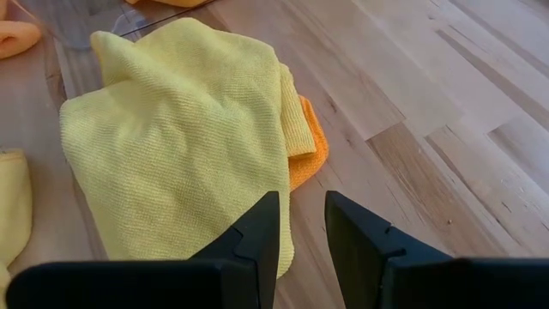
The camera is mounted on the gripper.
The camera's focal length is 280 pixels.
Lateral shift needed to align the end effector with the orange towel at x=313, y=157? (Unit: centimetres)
right 1.4 centimetres
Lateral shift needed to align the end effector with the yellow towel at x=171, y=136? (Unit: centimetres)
left 8.1 centimetres
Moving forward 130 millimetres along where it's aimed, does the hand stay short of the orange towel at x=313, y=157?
nope
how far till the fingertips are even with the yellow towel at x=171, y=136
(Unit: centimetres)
about 7.7 centimetres
